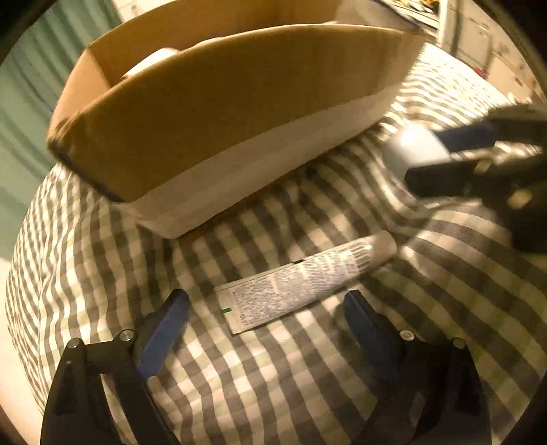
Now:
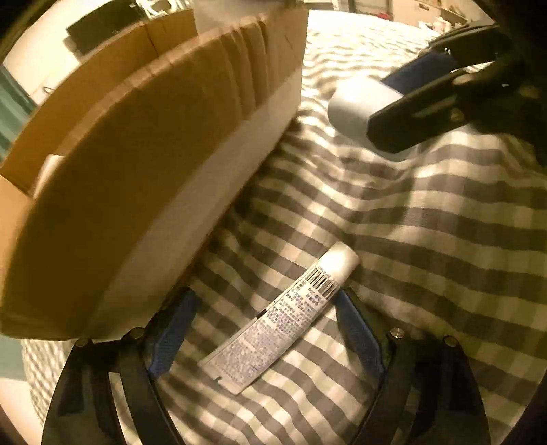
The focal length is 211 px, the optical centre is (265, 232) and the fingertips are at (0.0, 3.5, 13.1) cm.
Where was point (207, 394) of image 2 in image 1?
[207, 323]
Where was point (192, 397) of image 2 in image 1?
[193, 318]
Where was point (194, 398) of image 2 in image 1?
[194, 320]
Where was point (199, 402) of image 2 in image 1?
[196, 327]
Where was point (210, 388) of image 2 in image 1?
[213, 317]
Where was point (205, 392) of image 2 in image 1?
[206, 319]
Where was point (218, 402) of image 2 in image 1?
[213, 335]
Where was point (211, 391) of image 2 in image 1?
[212, 321]
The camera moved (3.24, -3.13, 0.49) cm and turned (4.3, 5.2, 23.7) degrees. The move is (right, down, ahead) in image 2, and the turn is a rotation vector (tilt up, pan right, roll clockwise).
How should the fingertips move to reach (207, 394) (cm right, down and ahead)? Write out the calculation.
In image 1: (207, 323)
Lens distortion: too large to triangulate
Depth by eye ≈ 11.4 cm
Right of the camera ≈ -4.1 cm
Down from the camera ≈ 11.6 cm
From the fingertips = (right, down, depth) - fingertips = (-4.1, 11.6, 11.4) - (0.0, 3.5, 13.1) = (-4.1, 8.1, -1.7) cm
Between the fingers? no
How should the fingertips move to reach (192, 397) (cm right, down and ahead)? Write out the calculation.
In image 1: (193, 318)
Lens distortion: too large to triangulate
Depth by eye ≈ 11.4 cm
Right of the camera ≈ -5.4 cm
Down from the camera ≈ 12.3 cm
From the fingertips = (right, down, depth) - fingertips = (-5.4, 12.3, 11.4) - (0.0, 3.5, 13.1) = (-5.4, 8.8, -1.7) cm
Between the fingers? no
